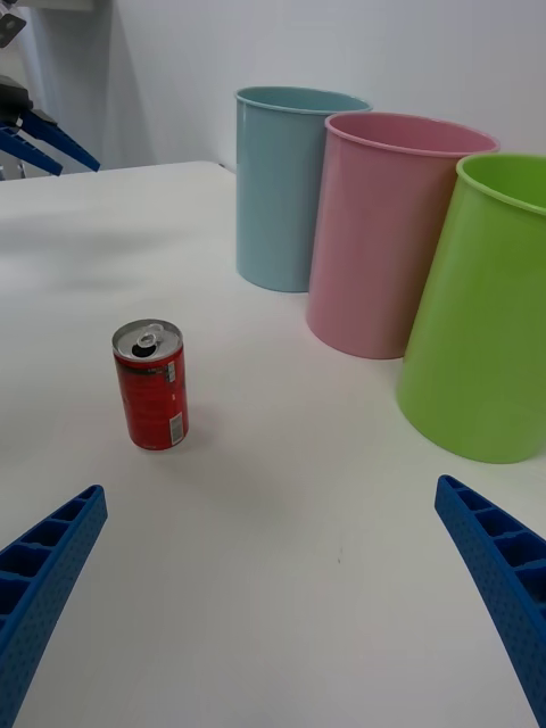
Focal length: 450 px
Check: the spot at (390, 620) nearer than 600 millimetres to camera? Answer yes or no.
Answer: Yes.
The spot at (390, 620) from the spot at (189, 464), distance? A rough figure will do. Write numbers in words.
Answer: One hundred eighty-eight millimetres.
What's the camera depth reading for the spot at (88, 239)? A rough figure will do. Write numbers in words.
Answer: Six hundred eighty-eight millimetres.
Does the camera see the spot at (55, 530) at a greater distance than the spot at (160, 307)? Answer yes or no.
Answer: No.
whether the spot at (189, 464) is farther from the viewer than the spot at (192, 110)
Answer yes or no.
Answer: No.
What's the straight distance from the spot at (55, 530) over to the spot at (192, 110)? A rough figure will do. Write numbers in words.
Answer: One thousand one hundred ninety-one millimetres.
need distance the spot at (88, 239) to the spot at (140, 44)
A rough figure will do. Write numbers in words.
Answer: Eight hundred eighty millimetres.
